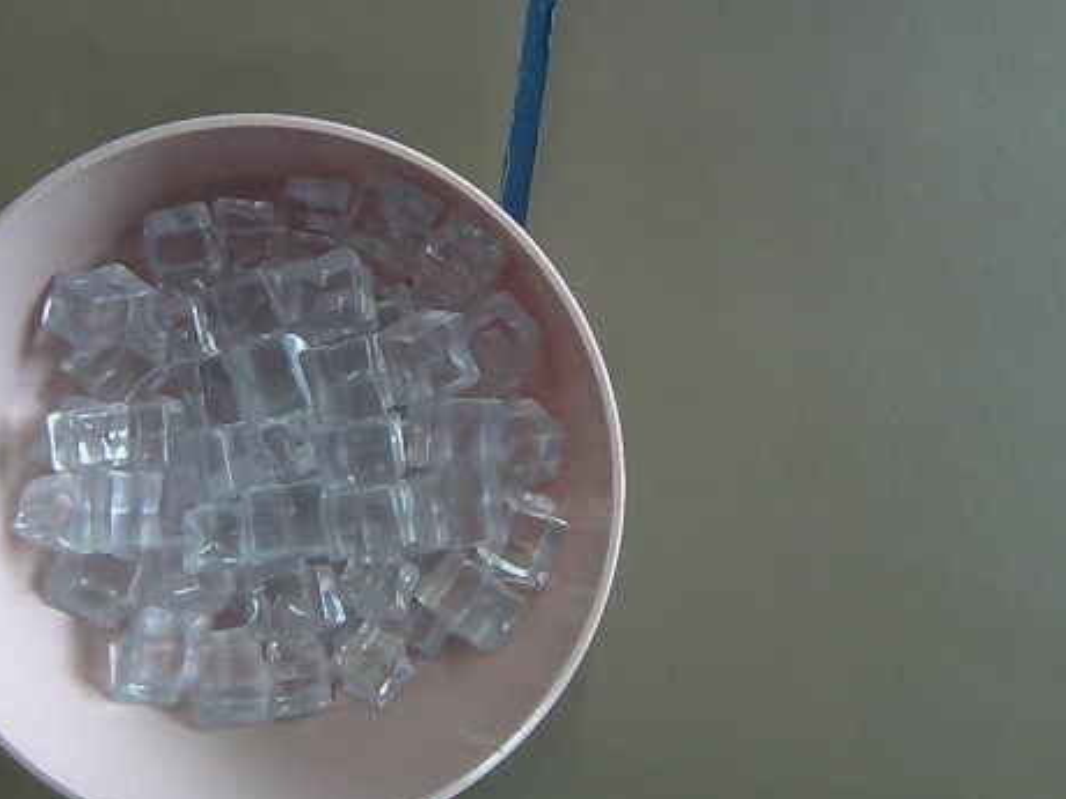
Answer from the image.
### Is the ice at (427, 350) narrow enough for a 61 mm grip? Reply YES or NO.
YES

### Which 3D move takes the ice at (427, 350) to the bowl at (344, 774), stated as camera left/right, up/down and forward/back distances? Report lengths in millimeters.
left 25, down 129 and back 4

